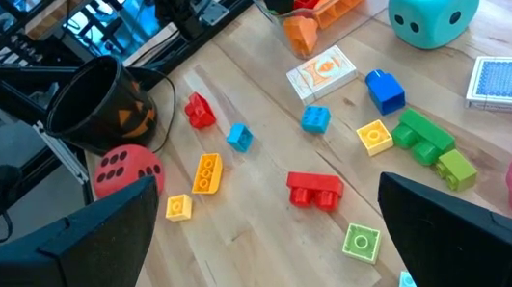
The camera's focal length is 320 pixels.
Left of the end effector or right of it, where's the small red block at x=200, y=112?
Answer: Left
Would the gripper still be short of the small red block at x=200, y=112 after advancing 7 inches in the direction it points? Reply YES or NO.
Answer: YES
